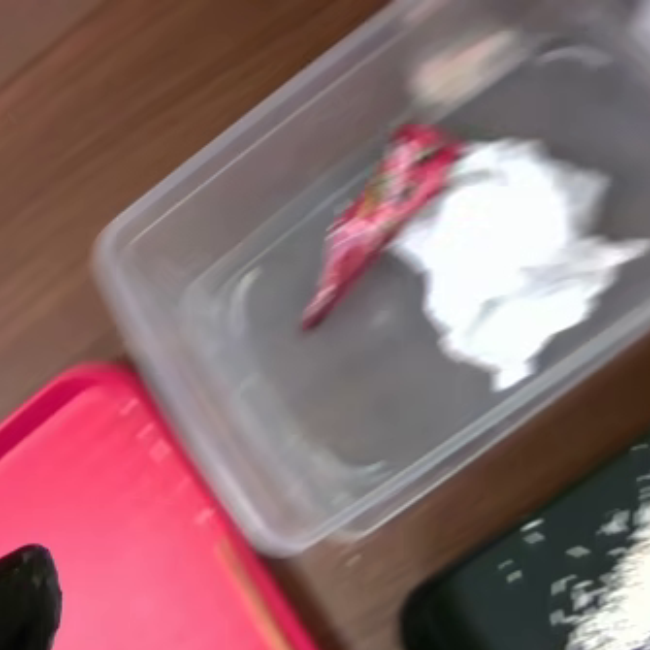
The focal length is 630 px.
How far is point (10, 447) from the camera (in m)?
0.410
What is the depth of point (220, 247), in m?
0.382
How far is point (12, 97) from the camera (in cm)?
46.9
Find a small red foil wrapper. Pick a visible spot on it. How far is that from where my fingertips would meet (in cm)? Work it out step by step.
Where the fingertips would meet: at (357, 578), depth ~ 9.5 cm
Small red foil wrapper: at (418, 158), depth ~ 35.2 cm
Ahead = object depth - fingertip depth = 35.2 - 9.5 = 25.7 cm
Right of the fingertips ~ 3.3 cm
Down from the fingertips ~ -14.0 cm
Total distance = sqrt(ahead**2 + right**2 + down**2) = sqrt(25.7**2 + 3.3**2 + (-14.0)**2) = 29.5 cm
